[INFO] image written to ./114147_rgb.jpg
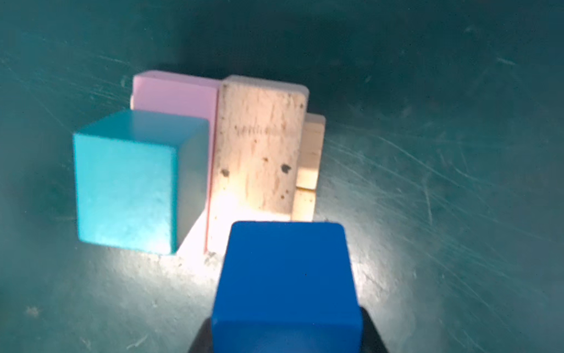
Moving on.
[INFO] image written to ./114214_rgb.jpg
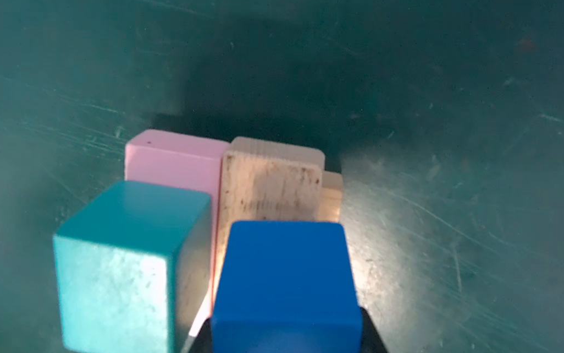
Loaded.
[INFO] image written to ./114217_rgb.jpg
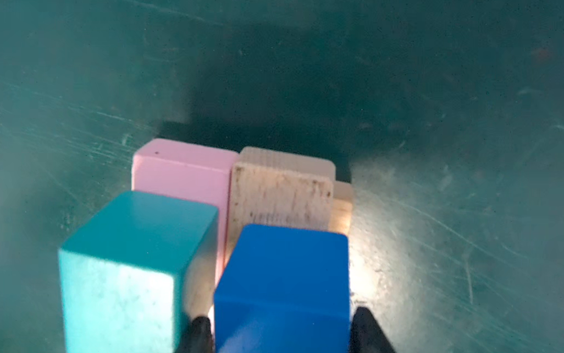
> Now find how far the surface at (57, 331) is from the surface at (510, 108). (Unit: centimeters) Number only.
20.3
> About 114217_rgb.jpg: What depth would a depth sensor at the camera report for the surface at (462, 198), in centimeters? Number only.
12.7
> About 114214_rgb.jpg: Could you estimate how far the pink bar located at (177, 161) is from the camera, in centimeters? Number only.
10.7
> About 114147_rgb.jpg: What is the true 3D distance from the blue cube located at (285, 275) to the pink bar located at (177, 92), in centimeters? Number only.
6.8
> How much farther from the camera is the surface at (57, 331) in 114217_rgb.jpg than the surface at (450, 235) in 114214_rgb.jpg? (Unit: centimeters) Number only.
4.2
